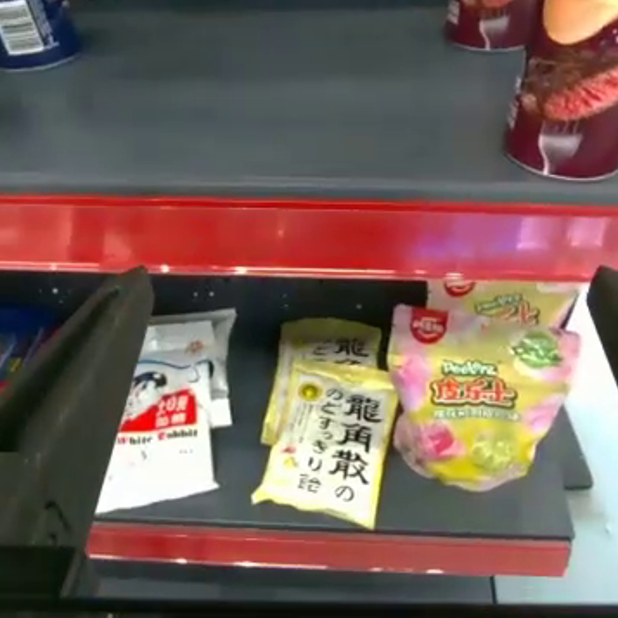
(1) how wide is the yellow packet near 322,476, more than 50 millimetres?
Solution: yes
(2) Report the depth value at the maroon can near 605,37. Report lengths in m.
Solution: That's 0.235 metres.
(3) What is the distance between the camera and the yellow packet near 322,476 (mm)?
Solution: Around 609 millimetres.
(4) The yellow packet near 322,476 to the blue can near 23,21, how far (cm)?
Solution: ~48.2 centimetres
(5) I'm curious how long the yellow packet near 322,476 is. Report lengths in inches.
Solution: I'd guess 6.9 inches.
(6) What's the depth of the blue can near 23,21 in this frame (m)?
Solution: Estimated at 0.387 metres.
